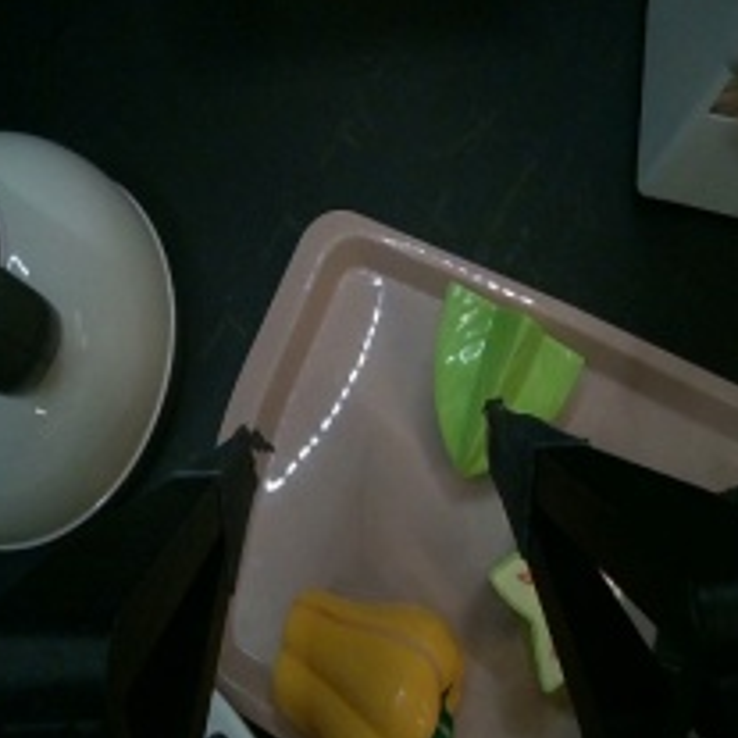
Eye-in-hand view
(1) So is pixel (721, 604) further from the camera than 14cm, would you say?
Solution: No
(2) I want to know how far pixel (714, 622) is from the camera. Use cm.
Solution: 7.3cm
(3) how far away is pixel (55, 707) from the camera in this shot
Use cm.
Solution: 6.8cm
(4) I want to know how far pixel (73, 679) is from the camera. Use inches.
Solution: 2.7in
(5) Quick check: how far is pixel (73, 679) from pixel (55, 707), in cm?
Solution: 0.3cm
